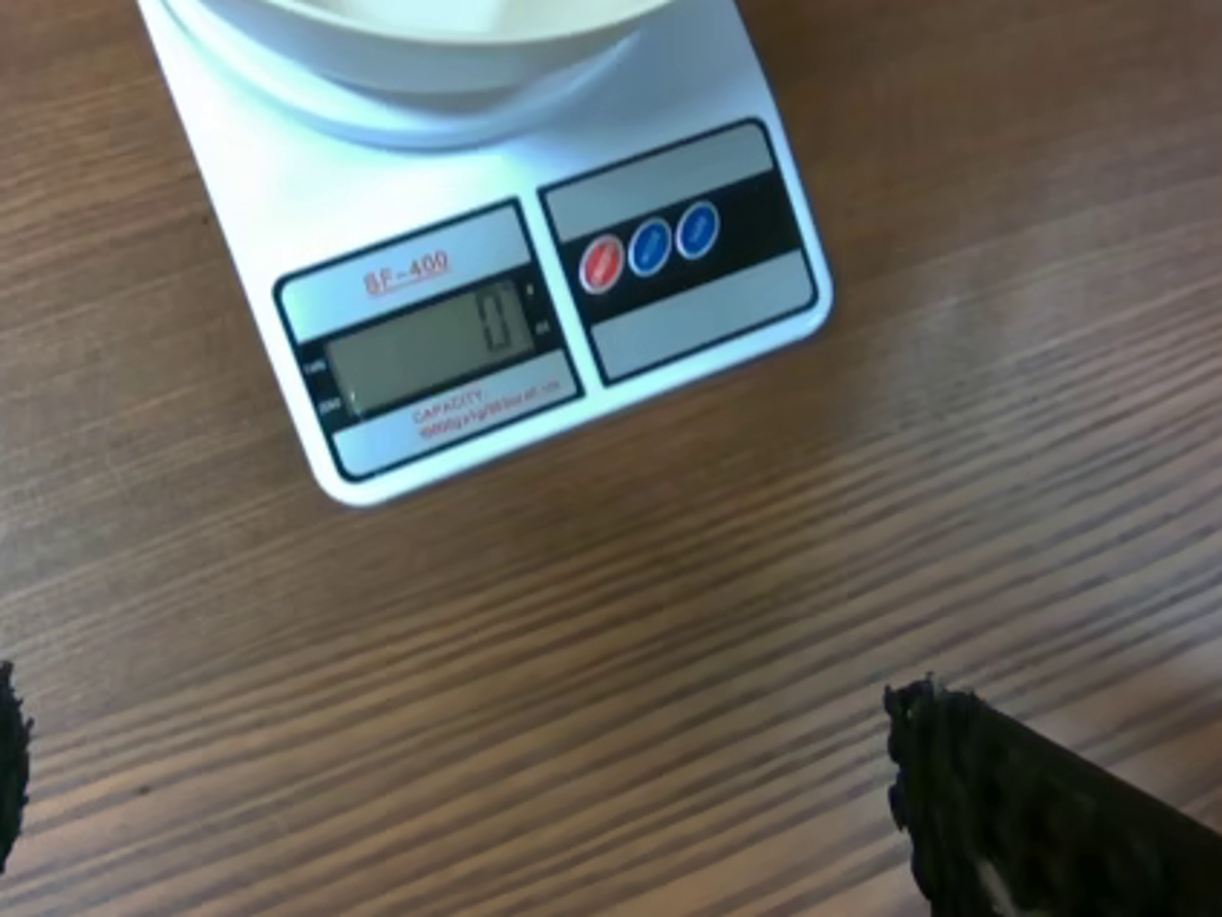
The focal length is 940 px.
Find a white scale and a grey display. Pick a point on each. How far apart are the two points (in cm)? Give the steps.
White scale: at (525, 255), depth ≈ 24.4 cm
Grey display: at (404, 356), depth ≈ 23.9 cm
Difference in the image plane ≈ 4.1 cm
Depth difference = 24.4 - 23.9 = 0.5 cm
Total distance = √(difference in the image plane² + depth difference²) = √(4.1² + 0.5²) = 4.1 cm
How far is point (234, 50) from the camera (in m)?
0.220
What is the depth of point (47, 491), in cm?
24.3
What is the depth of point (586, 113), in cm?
24.6
